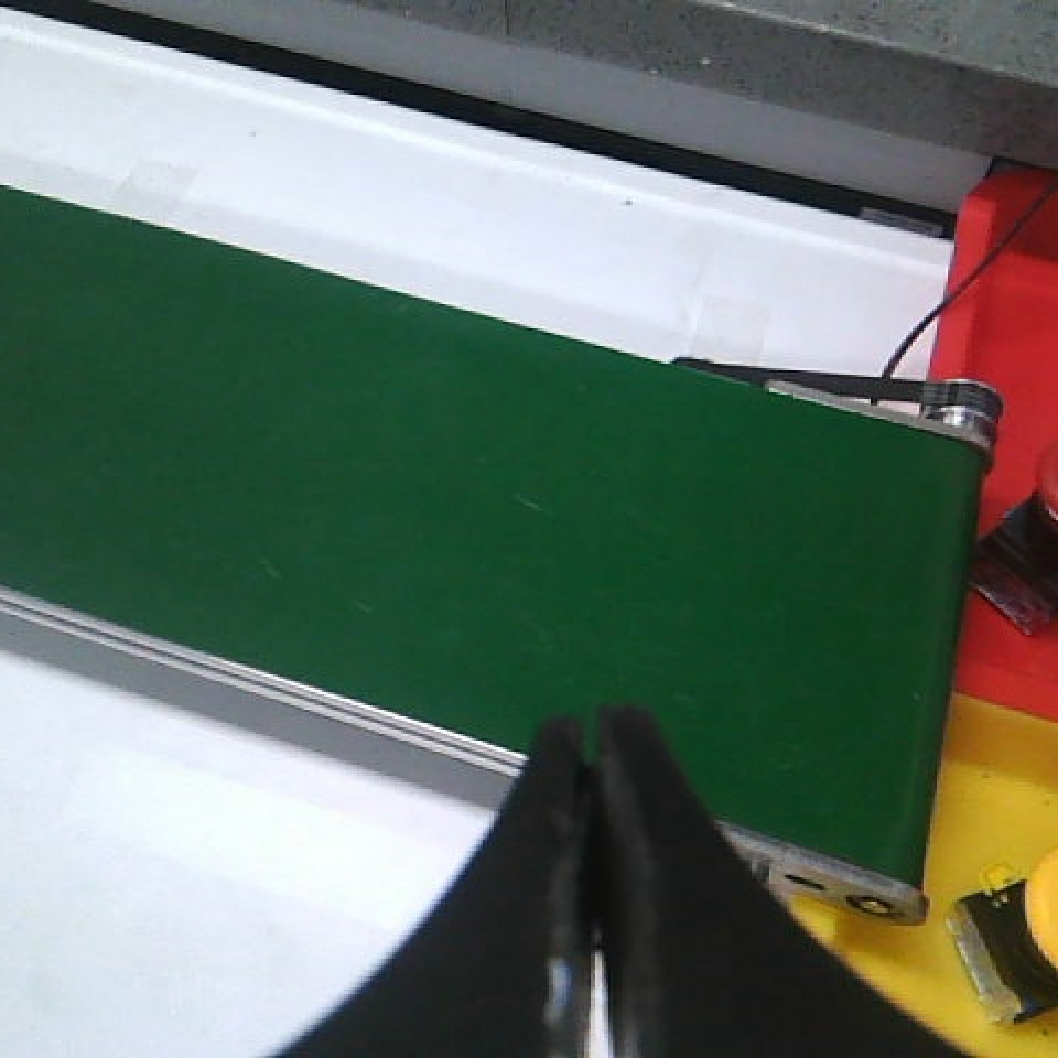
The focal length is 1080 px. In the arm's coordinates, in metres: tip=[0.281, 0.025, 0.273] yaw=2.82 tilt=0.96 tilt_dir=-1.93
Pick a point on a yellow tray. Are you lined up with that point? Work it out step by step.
Yellow tray: pixel (1028, 783)
Where the gripper would land, going straight down: below the picture
Offset right in the picture ≈ 0.156 m
Offset up in the picture ≈ 0.090 m
Picture right, in the arm's axes = (cos(yaw), sin(yaw)) = (cos(2.82), sin(2.82)) = (-0.949, 0.316)
Picture up, in the arm's axes = (-sin(yaw), cos(yaw)) = (-0.316, -0.949)
Move = offset right × picture right + offset up × picture up = 0.156 × (-0.949, 0.316) + 0.090 × (-0.316, -0.949) = (-0.176, -0.036) m
Goal = tip + move = (0.281, 0.025) + (-0.176, -0.036) = (0.105, -0.011) m
Distance to move = √((-0.176)² + (-0.036)²) = 0.180 m
Lined up (within 0.02 m)? 0.180 ≥ 0.02, so no
